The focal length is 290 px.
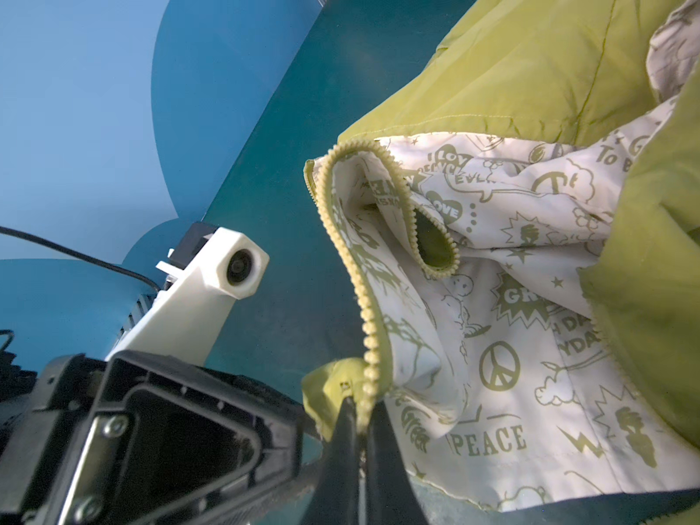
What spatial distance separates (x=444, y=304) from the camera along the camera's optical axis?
0.763 feet

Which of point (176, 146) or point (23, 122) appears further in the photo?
point (176, 146)

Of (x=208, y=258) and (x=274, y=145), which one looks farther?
(x=274, y=145)

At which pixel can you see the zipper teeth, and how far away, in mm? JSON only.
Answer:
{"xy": [369, 317], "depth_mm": 95}

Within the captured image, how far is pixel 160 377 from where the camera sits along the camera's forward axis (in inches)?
4.54

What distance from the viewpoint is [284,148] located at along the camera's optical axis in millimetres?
495

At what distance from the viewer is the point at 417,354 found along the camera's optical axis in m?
0.099

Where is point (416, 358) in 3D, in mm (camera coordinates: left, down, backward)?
(-22, 29, -98)

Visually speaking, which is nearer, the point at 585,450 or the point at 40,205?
the point at 585,450

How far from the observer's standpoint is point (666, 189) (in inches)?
4.78

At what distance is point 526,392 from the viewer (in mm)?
195

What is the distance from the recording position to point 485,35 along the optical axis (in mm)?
227

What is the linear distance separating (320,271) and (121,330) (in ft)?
1.712

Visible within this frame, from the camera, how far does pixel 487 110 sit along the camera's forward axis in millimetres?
215

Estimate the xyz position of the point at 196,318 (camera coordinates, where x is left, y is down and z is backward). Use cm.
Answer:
(8.1, 2.7, -15.9)

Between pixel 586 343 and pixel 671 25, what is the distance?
0.605 feet

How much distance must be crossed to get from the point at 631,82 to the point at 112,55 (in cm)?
66.8
